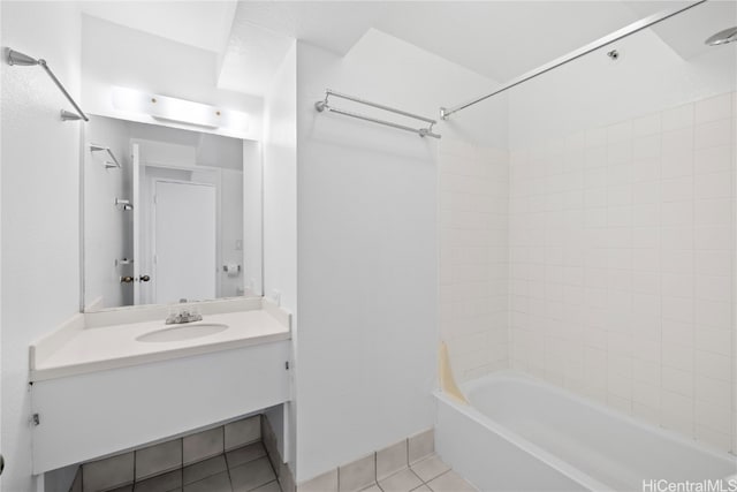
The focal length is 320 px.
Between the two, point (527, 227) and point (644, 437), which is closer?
point (644, 437)

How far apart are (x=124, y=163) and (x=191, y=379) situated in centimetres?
118

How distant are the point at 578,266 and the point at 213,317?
7.44 ft

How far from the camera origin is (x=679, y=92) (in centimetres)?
164

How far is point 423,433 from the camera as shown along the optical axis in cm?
185

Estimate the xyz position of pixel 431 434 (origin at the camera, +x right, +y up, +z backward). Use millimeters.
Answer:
(372, -1121, -1876)

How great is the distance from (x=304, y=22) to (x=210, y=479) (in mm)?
2299

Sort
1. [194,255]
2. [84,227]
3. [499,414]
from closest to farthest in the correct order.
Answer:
[84,227] → [194,255] → [499,414]

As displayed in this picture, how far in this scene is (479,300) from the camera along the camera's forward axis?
2.28 metres

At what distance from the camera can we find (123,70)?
5.29ft

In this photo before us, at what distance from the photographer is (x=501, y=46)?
2.02 m

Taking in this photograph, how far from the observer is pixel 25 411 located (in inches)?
39.4

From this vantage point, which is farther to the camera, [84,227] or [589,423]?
[589,423]

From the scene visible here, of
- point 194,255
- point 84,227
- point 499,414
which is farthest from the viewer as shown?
point 499,414

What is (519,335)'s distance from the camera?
7.86ft

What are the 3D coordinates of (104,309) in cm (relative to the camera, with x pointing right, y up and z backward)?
(-130, -31, -156)

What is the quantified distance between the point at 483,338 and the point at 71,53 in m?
2.78

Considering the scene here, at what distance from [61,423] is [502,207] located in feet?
8.69

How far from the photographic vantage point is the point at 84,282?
58.9 inches

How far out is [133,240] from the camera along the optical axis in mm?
1663

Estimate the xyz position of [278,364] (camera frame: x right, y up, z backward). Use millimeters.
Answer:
(-426, -559, -1489)

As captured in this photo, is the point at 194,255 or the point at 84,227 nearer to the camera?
the point at 84,227

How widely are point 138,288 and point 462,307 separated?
1.93 metres
